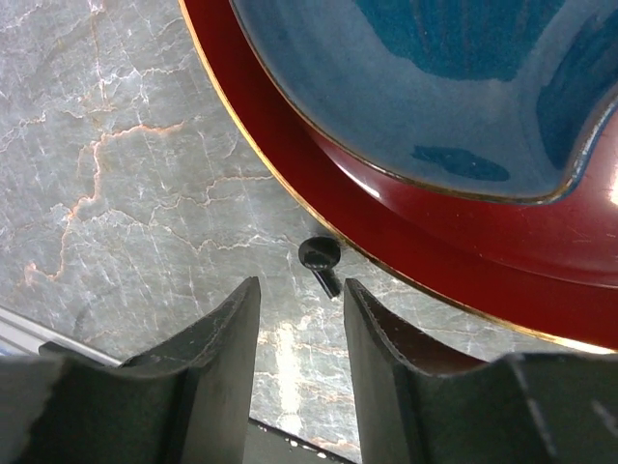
**Question:** Pick the nearer of the tabletop at x=116, y=145 and the red plate at x=279, y=164.
Options: the red plate | the tabletop
**Answer:** the red plate

**Question:** Pixel x=286, y=445 or pixel x=497, y=146, farther from camera?
Options: pixel x=497, y=146 | pixel x=286, y=445
**Answer:** pixel x=286, y=445

**Question:** What's the distance to pixel x=74, y=59 from the camera position?
Options: 36 centimetres | 21 centimetres
**Answer:** 21 centimetres

**Question:** Tell me how far into the scene pixel x=206, y=323 sits, measured from the camera.
Options: 10 centimetres | 7 centimetres
**Answer:** 10 centimetres

**Question:** Find the depth of pixel x=261, y=145.
Options: 3 centimetres | 4 centimetres | 8 centimetres | 14 centimetres
**Answer:** 14 centimetres

**Question:** how far between the tabletop at x=116, y=145 and pixel x=610, y=210
Options: 12 centimetres | 24 centimetres
**Answer:** 24 centimetres

**Question:** how far between the red plate at x=279, y=164 and pixel x=261, y=145
Options: 1 centimetre | 2 centimetres
**Answer:** 1 centimetre

**Question:** What's the range from the camera to pixel x=592, y=102?
Options: 13 centimetres | 9 centimetres
**Answer:** 9 centimetres

